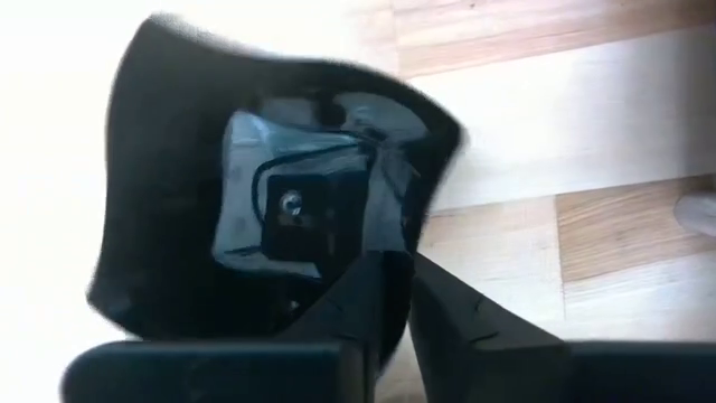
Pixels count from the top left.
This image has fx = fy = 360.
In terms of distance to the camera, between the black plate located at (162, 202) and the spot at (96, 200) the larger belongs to the spot at (96, 200).
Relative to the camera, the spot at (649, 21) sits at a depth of 10.9 centimetres.
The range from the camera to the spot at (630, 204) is 12.0 centimetres.
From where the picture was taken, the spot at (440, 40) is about 11.6 centimetres away.
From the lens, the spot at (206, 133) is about 11.8 centimetres away.
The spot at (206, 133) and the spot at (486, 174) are 9.4 centimetres apart.
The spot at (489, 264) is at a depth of 13.0 centimetres.
